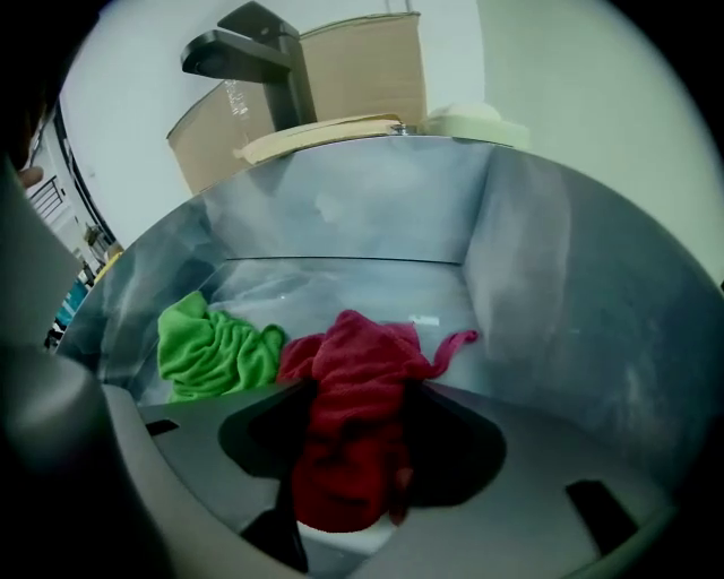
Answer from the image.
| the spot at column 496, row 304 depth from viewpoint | 0.111 meters |
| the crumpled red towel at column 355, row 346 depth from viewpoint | 0.098 meters |
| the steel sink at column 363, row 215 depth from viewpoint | 0.167 meters |
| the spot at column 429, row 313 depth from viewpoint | 0.152 meters |
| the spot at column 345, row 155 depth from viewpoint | 0.126 meters |
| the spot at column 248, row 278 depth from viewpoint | 0.226 meters |
